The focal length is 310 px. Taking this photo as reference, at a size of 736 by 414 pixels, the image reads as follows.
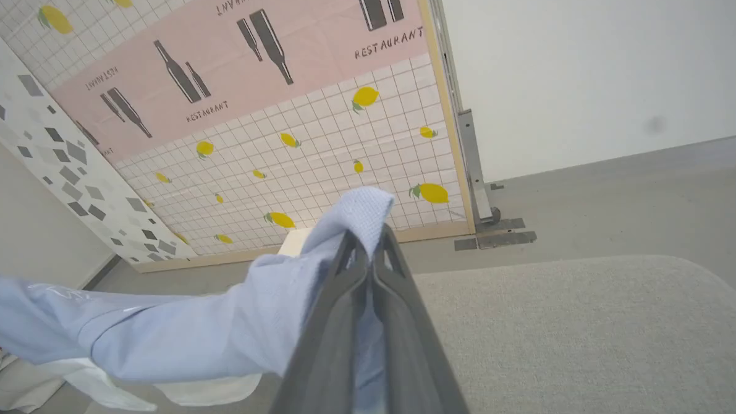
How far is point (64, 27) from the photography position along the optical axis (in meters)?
0.818

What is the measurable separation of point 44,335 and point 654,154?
1.402 meters

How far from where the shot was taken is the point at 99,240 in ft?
5.765

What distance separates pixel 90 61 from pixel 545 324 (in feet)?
4.383

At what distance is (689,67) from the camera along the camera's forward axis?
78.7 cm

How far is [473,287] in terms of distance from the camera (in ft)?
1.607

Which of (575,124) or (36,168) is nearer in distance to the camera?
(575,124)

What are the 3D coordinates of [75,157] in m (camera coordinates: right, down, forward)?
(-1.181, -0.201, 1.155)

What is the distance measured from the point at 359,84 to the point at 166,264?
143.6 centimetres

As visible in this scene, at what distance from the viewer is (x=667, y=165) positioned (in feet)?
3.159

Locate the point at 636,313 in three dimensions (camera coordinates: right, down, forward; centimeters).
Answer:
(33.5, 13.3, 37.8)

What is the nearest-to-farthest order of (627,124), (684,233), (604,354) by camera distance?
1. (604,354)
2. (684,233)
3. (627,124)

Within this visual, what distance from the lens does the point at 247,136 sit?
96.1 cm

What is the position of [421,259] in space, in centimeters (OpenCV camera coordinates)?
(18.4, 17.7, 103.8)

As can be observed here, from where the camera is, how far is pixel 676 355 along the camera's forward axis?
1.077 feet

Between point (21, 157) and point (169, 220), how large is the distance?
2.291 ft

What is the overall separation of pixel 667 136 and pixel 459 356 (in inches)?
40.35

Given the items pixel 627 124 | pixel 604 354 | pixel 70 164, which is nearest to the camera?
pixel 604 354

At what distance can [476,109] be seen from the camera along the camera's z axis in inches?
38.00

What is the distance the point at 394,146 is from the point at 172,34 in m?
0.685

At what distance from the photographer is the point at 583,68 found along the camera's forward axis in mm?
838

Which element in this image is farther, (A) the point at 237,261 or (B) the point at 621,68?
(A) the point at 237,261

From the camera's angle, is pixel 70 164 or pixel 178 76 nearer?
pixel 178 76
